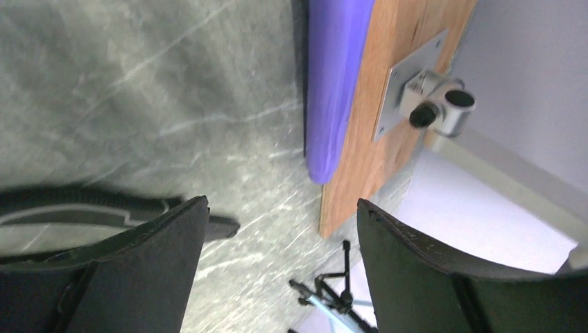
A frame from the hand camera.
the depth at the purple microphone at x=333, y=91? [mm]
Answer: 196
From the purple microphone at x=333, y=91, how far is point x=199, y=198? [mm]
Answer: 112
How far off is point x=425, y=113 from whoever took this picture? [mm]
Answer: 296
